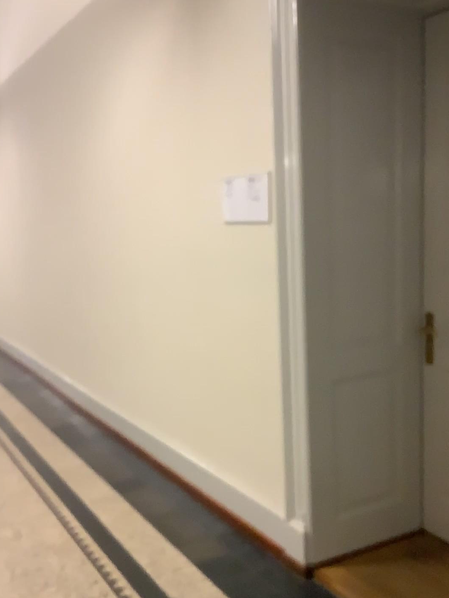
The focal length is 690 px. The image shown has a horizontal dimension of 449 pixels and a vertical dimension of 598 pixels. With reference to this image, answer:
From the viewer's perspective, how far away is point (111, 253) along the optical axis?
492 centimetres

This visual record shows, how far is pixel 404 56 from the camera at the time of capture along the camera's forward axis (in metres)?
2.94

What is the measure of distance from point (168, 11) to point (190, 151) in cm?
76

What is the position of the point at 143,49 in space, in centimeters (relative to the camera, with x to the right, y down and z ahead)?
(-47, -145, 409)

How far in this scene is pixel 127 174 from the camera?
14.9 feet

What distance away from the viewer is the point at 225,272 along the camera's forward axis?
11.2 ft

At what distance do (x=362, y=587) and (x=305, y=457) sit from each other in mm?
566

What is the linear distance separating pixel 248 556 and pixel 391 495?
72cm

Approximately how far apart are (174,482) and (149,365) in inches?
30.9

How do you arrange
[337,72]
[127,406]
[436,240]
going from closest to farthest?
[337,72] → [436,240] → [127,406]

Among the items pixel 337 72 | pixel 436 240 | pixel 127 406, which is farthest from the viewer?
pixel 127 406

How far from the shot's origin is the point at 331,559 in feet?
9.71

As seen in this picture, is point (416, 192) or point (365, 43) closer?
point (365, 43)

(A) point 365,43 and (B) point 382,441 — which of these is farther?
(B) point 382,441

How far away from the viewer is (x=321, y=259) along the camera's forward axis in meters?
2.79

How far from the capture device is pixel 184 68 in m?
3.65

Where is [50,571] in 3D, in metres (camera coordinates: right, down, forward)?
(-0.78, 1.22, 3.08)

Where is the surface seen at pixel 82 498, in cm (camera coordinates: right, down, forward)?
(-80, 113, 388)

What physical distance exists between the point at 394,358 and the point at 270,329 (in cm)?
57

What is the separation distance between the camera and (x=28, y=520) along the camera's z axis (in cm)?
363

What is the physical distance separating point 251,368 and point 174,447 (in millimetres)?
1164

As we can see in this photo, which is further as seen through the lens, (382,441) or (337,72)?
(382,441)

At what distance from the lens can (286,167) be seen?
2.83 meters
